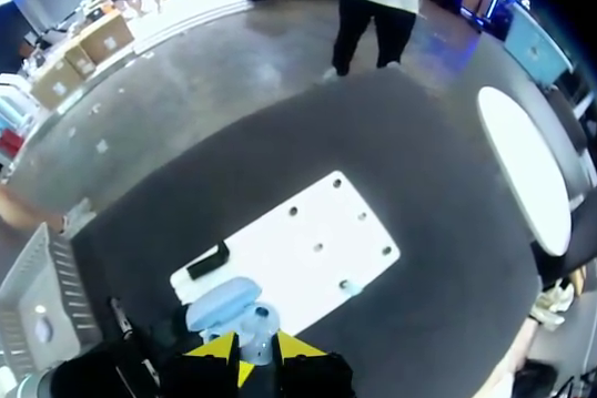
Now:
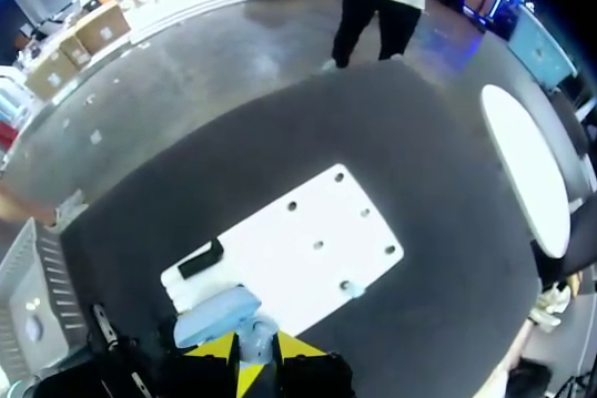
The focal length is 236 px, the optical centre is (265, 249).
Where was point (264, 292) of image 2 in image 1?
[269, 289]
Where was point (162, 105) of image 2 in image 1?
[167, 115]
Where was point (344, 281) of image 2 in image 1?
[343, 280]
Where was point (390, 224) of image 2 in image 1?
[386, 227]
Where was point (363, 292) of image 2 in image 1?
[361, 291]
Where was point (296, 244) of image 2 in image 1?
[298, 246]
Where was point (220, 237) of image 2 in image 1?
[226, 241]
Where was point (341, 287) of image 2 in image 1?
[340, 286]
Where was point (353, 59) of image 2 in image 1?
[353, 66]
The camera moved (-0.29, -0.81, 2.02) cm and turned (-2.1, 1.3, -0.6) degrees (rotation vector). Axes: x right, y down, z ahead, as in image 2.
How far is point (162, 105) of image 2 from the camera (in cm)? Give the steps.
In image 1: (167, 115)
Lens distortion: too large to triangulate
Depth by eye: about 122.3 cm
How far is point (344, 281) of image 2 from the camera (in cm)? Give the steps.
In image 1: (343, 280)
Lens distortion: small
With the camera's turn undone = (343, 280) rotated by (2.1, -1.3, 0.6) degrees = (337, 272)
Parallax in y = 272 - 281 = -9 px, too small to triangulate
Depth by eye: about 28.0 cm
